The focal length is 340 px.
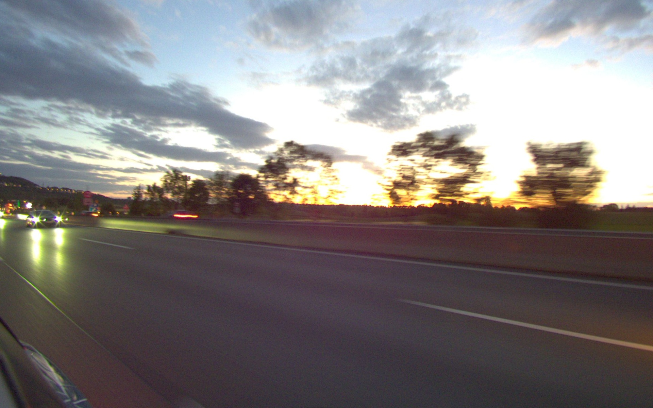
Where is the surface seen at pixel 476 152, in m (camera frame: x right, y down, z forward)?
(14.16, -4.48, 30.98)

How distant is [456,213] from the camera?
3129 cm

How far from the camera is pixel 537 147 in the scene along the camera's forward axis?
89.0 ft

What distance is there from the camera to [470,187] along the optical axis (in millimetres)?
30598

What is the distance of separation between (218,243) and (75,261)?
5.48 meters

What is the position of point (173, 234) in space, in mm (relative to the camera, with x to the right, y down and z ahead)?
(-8469, 1770, 19428)

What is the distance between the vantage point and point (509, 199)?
28398mm

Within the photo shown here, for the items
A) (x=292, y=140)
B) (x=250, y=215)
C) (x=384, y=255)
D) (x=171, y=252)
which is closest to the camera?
(x=384, y=255)

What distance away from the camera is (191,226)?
61.1 ft

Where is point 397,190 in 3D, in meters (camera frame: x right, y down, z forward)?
(7.71, -1.21, 34.58)

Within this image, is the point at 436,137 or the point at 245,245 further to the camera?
the point at 436,137

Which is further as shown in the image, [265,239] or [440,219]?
[440,219]

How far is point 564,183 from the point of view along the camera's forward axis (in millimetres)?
25383

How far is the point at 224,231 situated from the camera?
16.4 m

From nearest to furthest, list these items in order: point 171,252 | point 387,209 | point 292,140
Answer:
1. point 171,252
2. point 387,209
3. point 292,140

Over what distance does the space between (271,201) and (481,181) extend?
27689 millimetres

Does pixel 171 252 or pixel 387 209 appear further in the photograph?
pixel 387 209

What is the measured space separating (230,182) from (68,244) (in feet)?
139

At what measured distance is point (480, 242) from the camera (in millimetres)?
8724

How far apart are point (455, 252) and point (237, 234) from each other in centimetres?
990

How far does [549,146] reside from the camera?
27.1 meters

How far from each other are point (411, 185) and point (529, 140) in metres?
10.5

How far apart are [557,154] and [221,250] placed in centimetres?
2650
